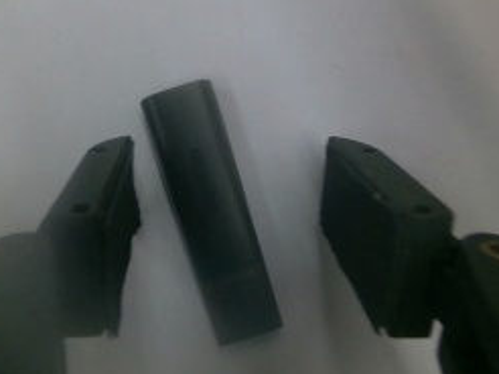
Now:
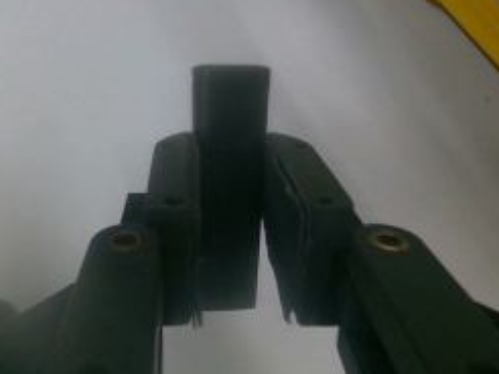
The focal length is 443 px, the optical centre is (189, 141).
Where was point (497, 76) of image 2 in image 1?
out of view
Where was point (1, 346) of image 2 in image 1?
on the gripper
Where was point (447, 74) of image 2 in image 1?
out of view
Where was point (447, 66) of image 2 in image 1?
out of view
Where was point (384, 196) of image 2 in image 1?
out of view
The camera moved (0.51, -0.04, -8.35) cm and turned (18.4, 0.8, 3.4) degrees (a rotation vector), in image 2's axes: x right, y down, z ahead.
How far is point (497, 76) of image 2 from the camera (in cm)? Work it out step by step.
Same point in image 1: out of view, so can't triangulate
Estimated depth ~ 21.2 cm
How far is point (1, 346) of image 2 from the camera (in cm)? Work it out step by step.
Same point in image 1: it moves with the camera, so can't triangulate
Estimated depth ~ 5.3 cm
